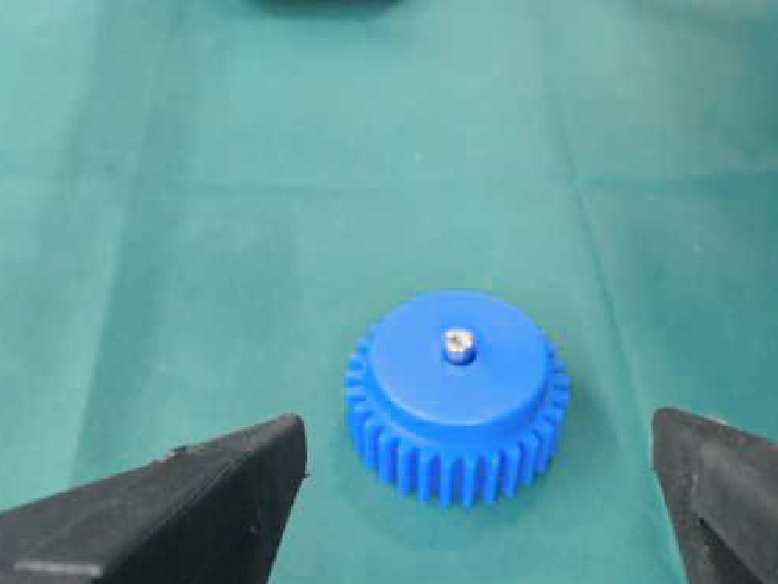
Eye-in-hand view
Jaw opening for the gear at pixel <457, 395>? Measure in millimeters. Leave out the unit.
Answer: 90
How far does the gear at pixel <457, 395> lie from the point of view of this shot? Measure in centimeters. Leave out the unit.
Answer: 39.6
